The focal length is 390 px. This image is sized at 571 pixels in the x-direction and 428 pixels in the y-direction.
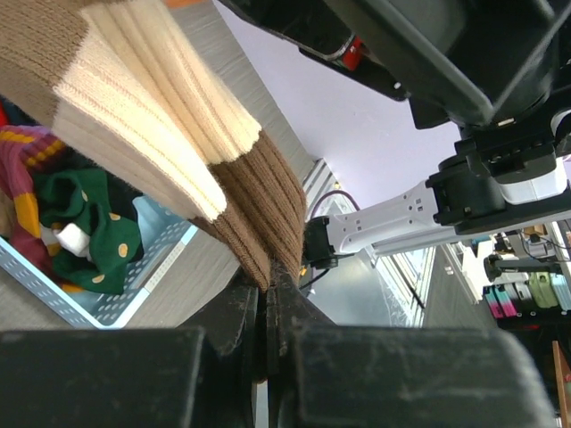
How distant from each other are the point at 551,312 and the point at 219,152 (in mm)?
5182

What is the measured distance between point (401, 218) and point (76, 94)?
486 millimetres

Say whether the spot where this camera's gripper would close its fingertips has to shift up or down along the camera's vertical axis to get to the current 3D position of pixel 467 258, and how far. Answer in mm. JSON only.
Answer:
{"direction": "down", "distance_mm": 154}

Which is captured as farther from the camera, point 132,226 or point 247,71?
point 247,71

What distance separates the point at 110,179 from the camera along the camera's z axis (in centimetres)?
44.8

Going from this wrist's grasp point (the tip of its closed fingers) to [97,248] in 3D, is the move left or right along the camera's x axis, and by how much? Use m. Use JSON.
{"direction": "left", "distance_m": 0.187}

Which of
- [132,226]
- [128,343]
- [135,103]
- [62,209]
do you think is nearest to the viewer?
[128,343]

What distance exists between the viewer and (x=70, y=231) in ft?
1.248

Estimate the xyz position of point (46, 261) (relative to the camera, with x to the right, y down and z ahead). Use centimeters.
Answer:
(-25.7, 5.1, 40.0)

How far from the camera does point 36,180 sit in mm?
371

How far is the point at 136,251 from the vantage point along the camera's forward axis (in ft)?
1.510

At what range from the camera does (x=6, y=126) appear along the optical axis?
0.352m

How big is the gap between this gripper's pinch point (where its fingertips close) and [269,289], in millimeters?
43

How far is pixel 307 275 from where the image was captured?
0.789m

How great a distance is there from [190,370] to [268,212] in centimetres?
9.4

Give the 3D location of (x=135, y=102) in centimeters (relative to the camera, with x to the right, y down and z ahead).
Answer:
(-3.9, -2.9, 9.8)

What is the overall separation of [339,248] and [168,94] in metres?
0.533

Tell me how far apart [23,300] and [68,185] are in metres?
0.138

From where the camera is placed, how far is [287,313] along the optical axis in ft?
0.292

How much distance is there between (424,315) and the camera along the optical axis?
1.190 meters

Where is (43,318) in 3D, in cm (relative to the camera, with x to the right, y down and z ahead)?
(-26.9, 11.6, 41.2)

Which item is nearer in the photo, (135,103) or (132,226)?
(135,103)

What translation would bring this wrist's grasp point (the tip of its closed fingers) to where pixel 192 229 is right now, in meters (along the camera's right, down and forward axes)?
(-0.113, 0.002, 0.351)

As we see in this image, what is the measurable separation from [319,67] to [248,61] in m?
0.158

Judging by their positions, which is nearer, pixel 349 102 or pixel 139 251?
pixel 139 251

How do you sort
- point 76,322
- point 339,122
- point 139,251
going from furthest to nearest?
point 339,122 → point 139,251 → point 76,322

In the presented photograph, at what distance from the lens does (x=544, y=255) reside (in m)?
1.046
